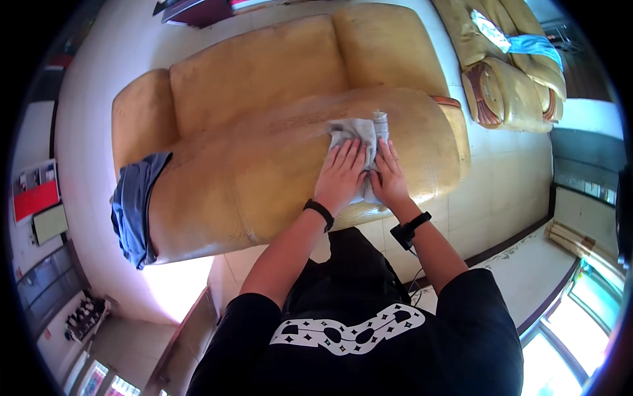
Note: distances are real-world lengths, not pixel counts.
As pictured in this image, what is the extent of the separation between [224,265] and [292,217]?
1.286m

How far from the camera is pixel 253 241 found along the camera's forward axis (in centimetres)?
55.0

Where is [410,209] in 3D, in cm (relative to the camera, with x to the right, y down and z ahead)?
(21.5, -1.5, 46.3)

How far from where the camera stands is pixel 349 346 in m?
0.255

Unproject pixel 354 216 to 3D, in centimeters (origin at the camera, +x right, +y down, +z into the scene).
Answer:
(8.6, 0.3, 53.9)

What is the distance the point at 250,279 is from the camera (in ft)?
1.062

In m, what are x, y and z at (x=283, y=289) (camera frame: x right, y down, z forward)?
(-0.067, 0.129, 0.337)

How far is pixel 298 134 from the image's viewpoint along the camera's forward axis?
1.579 feet

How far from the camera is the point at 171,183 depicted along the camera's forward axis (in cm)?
48.2

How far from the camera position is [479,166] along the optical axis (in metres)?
1.424

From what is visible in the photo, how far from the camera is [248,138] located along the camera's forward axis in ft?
1.699

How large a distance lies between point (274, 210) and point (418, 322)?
40.5 cm

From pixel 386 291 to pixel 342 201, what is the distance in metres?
0.248

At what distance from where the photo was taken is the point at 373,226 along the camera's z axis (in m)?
1.344

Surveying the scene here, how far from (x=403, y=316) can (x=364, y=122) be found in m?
0.415

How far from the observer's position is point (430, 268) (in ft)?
1.264

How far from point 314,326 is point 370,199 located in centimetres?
33.0
